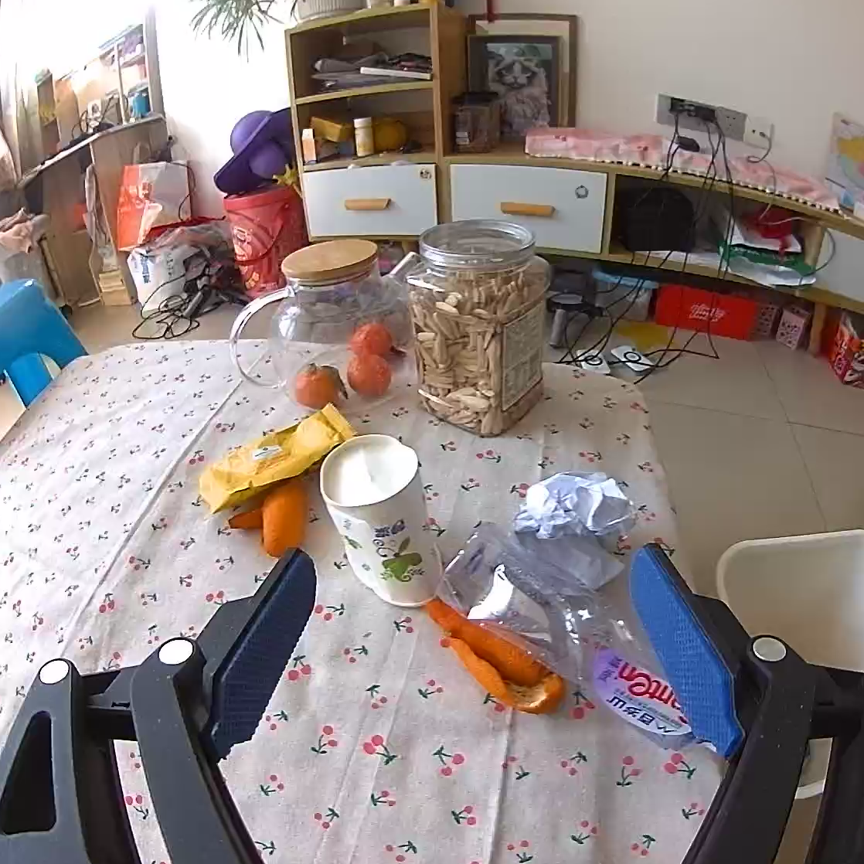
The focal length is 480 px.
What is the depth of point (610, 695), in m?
0.183
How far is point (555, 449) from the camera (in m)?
0.364
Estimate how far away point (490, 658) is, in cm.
22.6
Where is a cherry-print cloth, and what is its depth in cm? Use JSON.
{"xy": [381, 771], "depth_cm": 19.1}
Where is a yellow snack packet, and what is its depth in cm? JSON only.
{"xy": [290, 450], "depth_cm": 34.8}
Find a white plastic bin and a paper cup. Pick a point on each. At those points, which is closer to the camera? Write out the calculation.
White plastic bin: at (836, 596), depth ≈ 37.0 cm
Paper cup: at (368, 478), depth ≈ 24.2 cm
Depths: 24.2 < 37.0
Answer: paper cup
